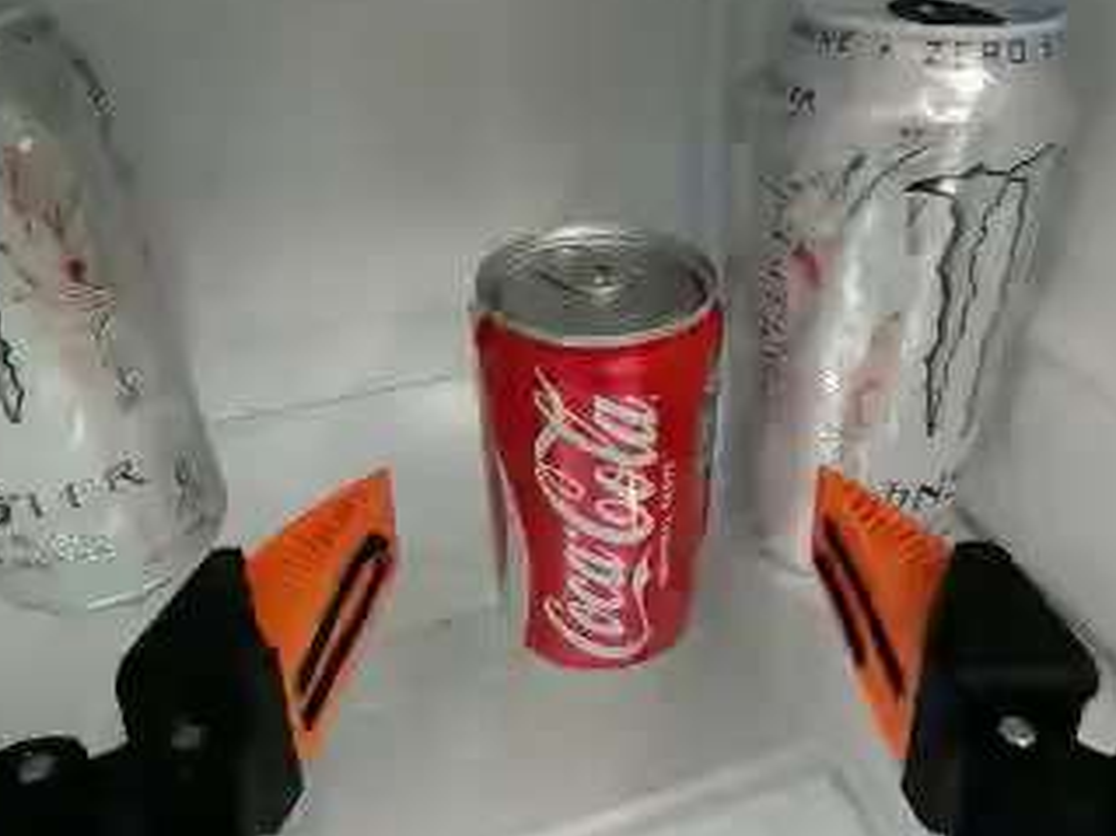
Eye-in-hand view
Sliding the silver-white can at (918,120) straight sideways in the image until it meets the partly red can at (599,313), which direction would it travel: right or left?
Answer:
left
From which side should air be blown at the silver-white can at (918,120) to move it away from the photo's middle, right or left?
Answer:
left
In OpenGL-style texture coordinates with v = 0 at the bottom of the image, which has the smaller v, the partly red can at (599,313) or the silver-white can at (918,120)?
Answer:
the partly red can
